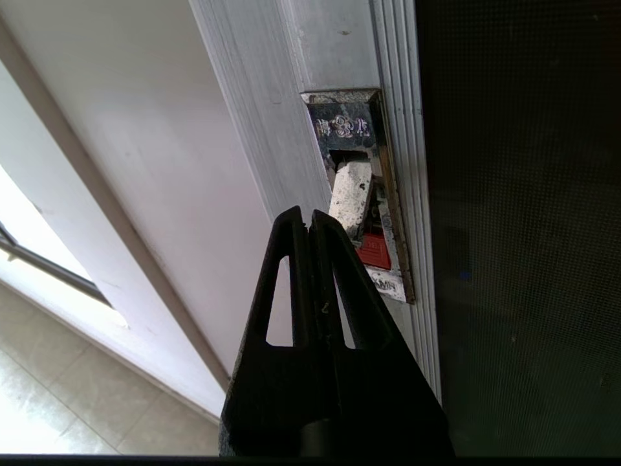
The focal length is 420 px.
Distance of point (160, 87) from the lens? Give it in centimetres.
51.4 centimetres.
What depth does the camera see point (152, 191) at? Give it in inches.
28.1 inches.
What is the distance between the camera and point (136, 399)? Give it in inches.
70.9 inches.
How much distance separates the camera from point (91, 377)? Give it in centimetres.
195.2 centimetres.
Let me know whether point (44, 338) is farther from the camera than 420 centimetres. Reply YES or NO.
NO.
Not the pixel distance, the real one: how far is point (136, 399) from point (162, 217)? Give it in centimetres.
138.6 centimetres.
